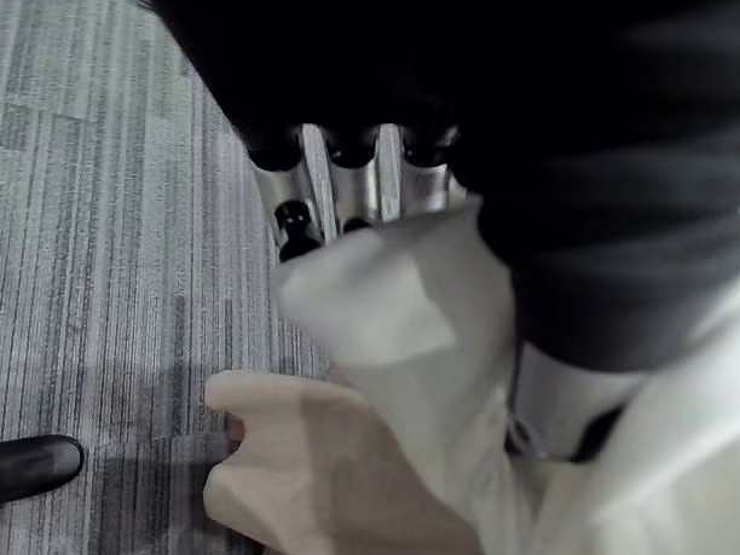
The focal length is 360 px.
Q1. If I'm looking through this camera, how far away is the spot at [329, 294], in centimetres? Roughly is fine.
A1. 11 cm

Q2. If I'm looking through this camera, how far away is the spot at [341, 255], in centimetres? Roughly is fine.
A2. 11 cm

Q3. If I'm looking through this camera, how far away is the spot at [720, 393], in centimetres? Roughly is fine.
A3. 8 cm

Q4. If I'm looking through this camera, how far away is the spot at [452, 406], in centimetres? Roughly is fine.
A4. 10 cm

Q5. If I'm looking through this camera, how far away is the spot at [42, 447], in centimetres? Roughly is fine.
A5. 44 cm

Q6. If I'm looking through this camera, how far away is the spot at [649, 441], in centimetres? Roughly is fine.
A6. 7 cm

